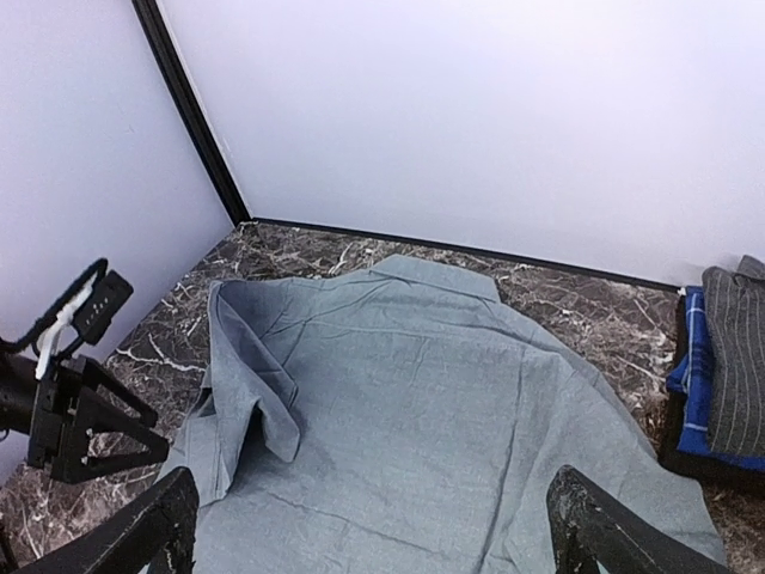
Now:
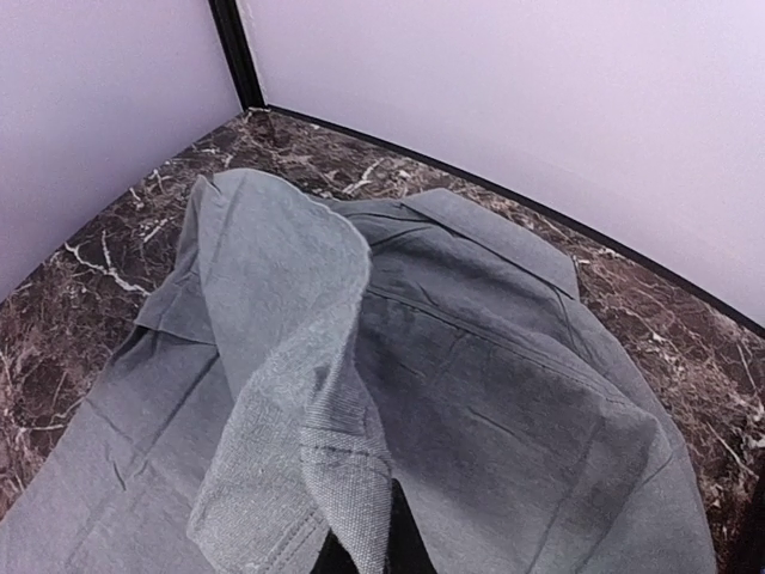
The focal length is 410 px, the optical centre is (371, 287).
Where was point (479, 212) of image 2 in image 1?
[423, 263]
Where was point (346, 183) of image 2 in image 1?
[329, 266]
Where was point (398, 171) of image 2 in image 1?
[364, 250]
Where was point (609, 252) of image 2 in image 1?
[522, 266]
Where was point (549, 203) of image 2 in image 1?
[474, 245]
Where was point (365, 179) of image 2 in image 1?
[342, 261]
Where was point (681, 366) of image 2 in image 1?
[588, 325]
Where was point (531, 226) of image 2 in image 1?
[463, 264]
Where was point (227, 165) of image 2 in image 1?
[237, 270]
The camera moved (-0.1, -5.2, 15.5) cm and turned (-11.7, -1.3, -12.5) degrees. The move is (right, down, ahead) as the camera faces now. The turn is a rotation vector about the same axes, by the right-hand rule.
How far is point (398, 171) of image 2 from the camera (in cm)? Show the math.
Match in image 1: (364, 250)
Lens distortion: small
Corrected for the turn = (364, 250) rotated by (11.7, 1.3, 12.5) degrees = (391, 164)
Shift in x = 391 − 398 = -7 px, too small to triangulate
Estimated depth ≈ 42.8 cm
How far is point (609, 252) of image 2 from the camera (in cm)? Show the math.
Match in image 1: (522, 266)
Lens distortion: too large to triangulate
Estimated depth ≈ 33.0 cm
